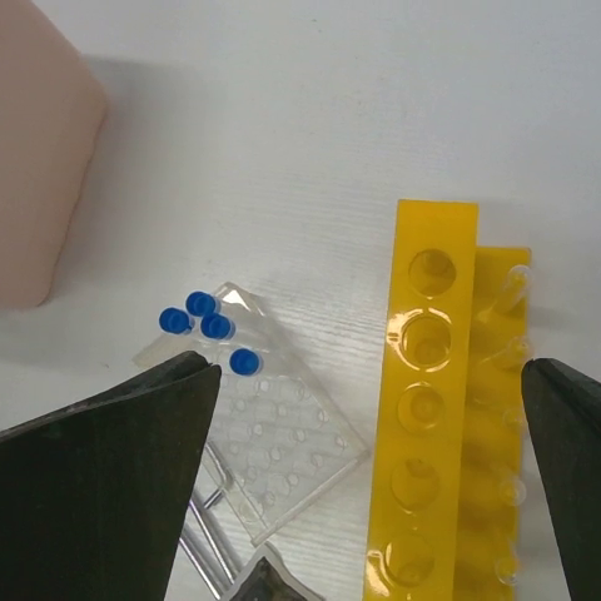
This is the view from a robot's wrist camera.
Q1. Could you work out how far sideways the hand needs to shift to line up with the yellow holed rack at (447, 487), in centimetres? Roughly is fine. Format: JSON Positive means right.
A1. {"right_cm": 3}

